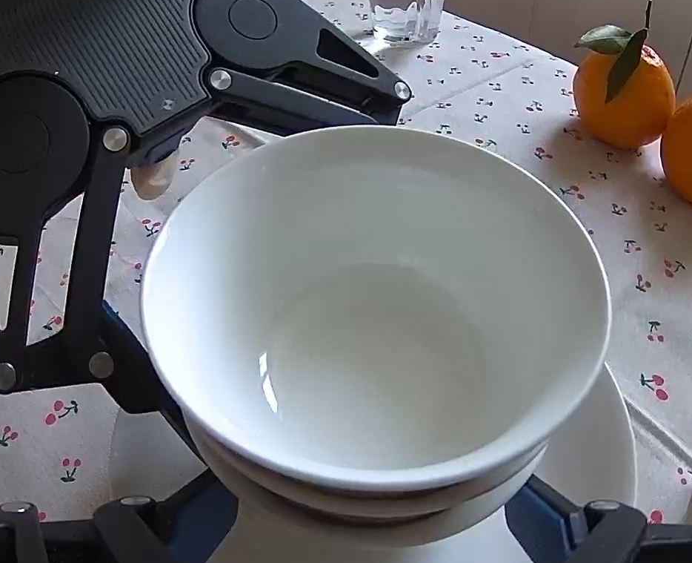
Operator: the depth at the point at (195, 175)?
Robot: around 34.8 centimetres
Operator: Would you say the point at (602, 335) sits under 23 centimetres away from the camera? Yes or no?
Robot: yes
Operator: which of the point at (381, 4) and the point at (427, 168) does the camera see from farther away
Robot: the point at (381, 4)
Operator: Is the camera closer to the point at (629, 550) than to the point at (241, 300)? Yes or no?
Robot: yes
